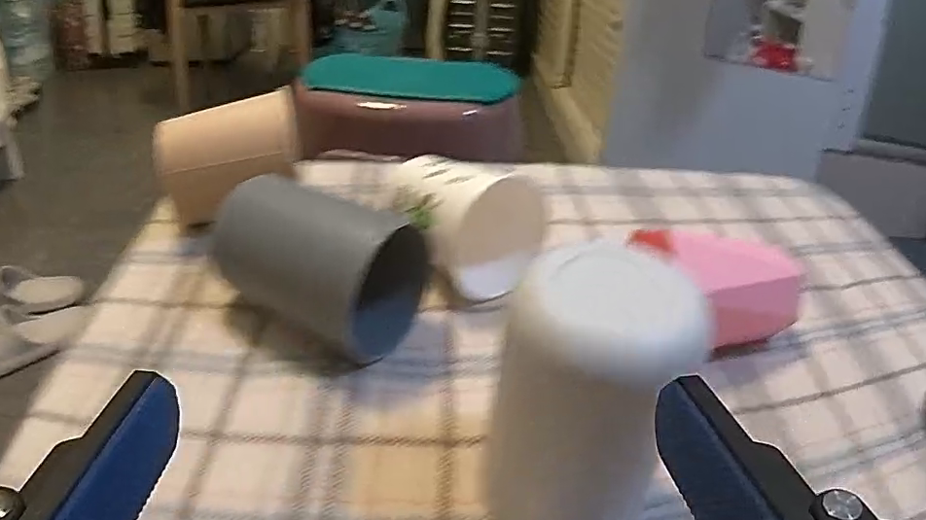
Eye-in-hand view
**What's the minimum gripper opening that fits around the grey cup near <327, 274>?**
~0.066 m

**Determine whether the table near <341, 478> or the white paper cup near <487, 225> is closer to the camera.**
the table

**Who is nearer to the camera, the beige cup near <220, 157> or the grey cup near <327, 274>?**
the grey cup

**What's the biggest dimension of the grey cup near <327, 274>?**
~0.115 m

